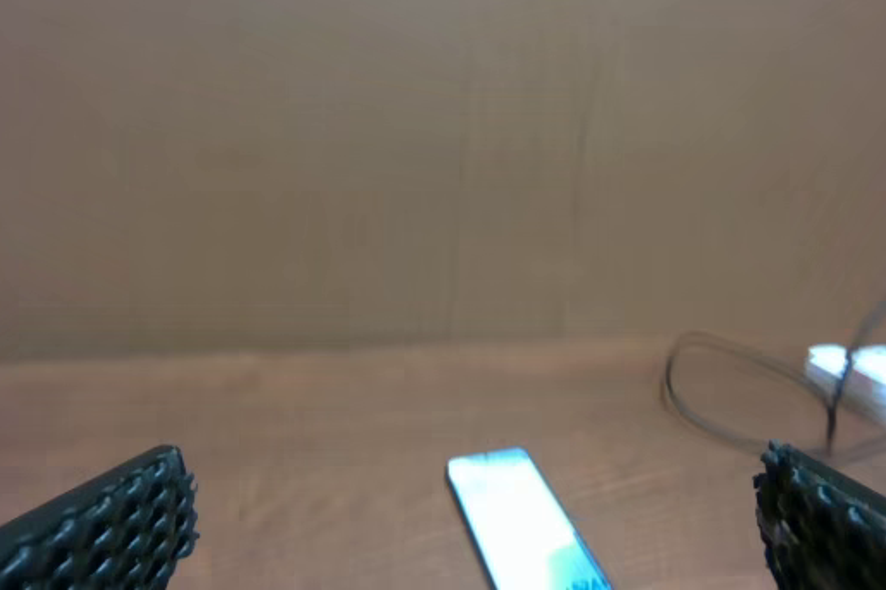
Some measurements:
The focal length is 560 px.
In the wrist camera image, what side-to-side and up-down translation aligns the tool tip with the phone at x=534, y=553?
Roughly 5.2 cm to the right and 27.4 cm down.
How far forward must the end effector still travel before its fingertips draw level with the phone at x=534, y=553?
Around 19.9 cm to go.
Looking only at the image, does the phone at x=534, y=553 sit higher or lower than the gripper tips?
The phone at x=534, y=553 is lower in the image.
